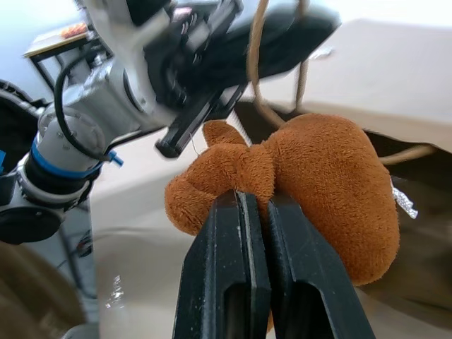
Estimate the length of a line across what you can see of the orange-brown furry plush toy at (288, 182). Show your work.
Real span ≈ 7.4 cm
Edge pixels: (200, 155), (397, 216)
Apparent span = √((397 - 200)² + (216 - 155)²) = 206 px
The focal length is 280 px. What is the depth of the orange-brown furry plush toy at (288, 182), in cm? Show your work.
Depth = focal length × real span / apparent span = 280 × 7.4 / 206 = 10.1 cm
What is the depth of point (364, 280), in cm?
9.1
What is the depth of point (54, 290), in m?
0.85
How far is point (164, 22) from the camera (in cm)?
13.5
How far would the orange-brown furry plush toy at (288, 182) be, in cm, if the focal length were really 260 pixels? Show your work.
Depth = focal length × real span / apparent span = 260 × 7.4 / 206 = 9.3 cm
